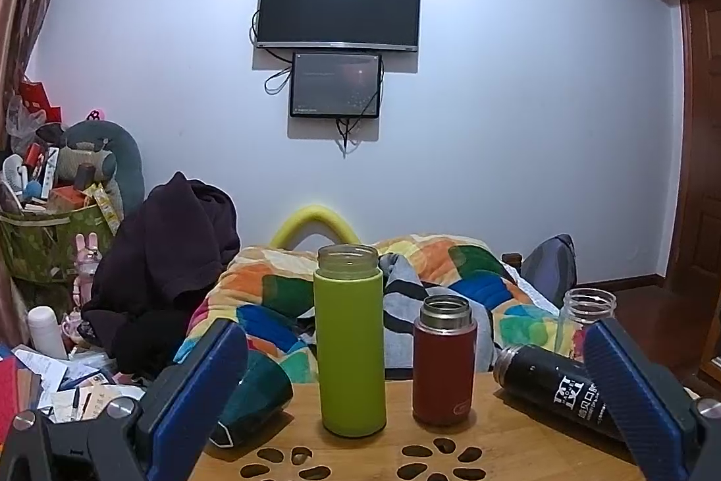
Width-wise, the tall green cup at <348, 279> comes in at 5.9 centimetres.
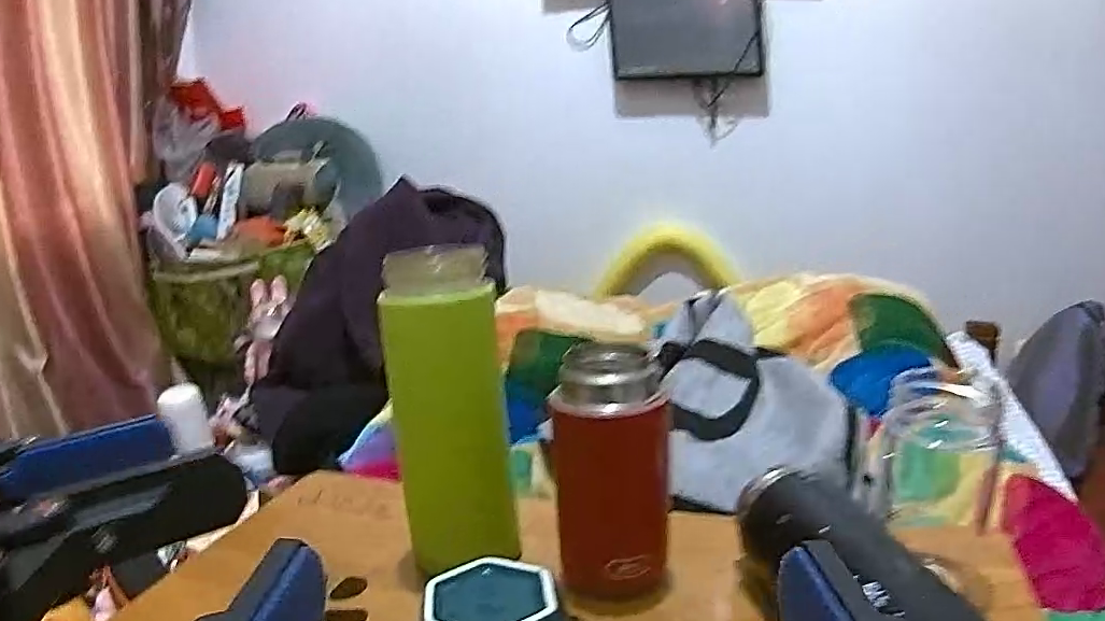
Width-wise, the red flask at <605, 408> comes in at 5.8 centimetres.
